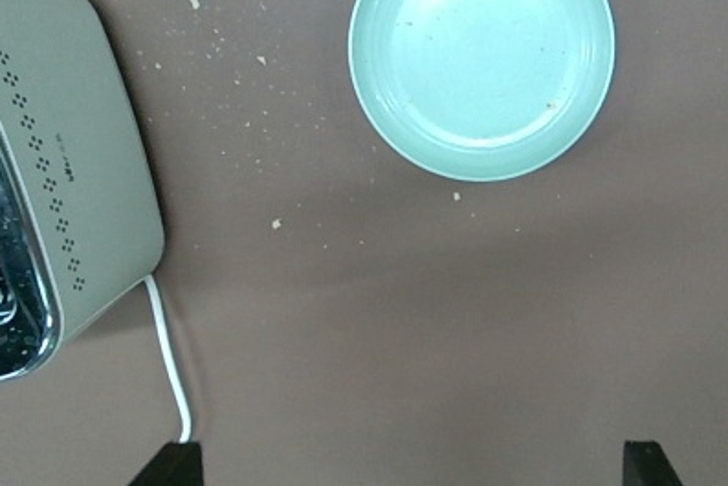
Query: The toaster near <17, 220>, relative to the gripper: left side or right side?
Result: Left for the toaster near <17, 220>.
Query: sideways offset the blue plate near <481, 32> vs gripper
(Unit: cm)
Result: Estimate: 2.5 cm to the right.
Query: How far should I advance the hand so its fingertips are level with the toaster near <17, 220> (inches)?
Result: Around 9.6 in to go.
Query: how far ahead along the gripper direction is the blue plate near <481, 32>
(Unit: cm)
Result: 39.4 cm along the approach axis.
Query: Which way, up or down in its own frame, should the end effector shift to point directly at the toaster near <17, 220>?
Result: Shift up.
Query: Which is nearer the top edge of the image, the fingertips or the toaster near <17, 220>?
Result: The toaster near <17, 220> is nearer the top of the image than the fingertips.
